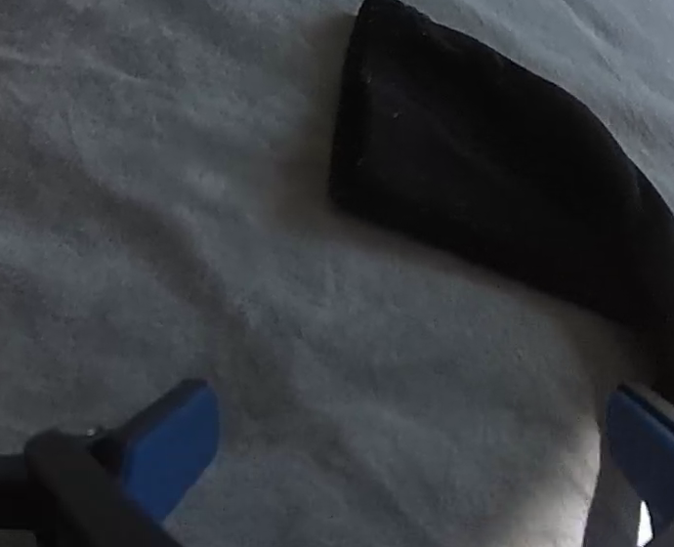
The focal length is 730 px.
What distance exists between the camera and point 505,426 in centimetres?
20.6

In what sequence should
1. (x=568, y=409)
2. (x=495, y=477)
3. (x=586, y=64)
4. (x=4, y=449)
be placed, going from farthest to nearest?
(x=586, y=64) → (x=568, y=409) → (x=495, y=477) → (x=4, y=449)

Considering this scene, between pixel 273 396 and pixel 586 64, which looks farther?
pixel 586 64

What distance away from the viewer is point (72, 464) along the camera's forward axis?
0.299 feet

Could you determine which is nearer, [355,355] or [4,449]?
[4,449]

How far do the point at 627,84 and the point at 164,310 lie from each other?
26.7 centimetres

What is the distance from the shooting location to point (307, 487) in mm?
168

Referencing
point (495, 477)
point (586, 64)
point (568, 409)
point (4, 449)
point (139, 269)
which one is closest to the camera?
point (4, 449)

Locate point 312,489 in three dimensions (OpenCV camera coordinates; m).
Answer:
(-0.007, 0.051, 0.168)

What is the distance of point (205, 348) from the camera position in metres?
0.171

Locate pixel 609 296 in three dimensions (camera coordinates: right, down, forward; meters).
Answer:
(0.096, 0.009, 0.247)

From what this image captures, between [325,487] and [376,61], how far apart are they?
13.6cm

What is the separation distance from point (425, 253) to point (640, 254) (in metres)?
0.086

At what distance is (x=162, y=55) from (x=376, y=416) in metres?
0.117

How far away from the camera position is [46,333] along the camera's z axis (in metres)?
0.153

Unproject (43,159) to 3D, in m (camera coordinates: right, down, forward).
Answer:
(-0.073, -0.027, 0.169)

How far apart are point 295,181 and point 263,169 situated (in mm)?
10

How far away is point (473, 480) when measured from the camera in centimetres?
19.2

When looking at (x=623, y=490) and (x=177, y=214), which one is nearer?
(x=177, y=214)

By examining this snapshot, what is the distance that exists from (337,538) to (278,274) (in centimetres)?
6.9

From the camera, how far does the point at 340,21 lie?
0.799 ft

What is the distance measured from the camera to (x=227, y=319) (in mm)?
176

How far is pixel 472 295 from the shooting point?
8.67 inches
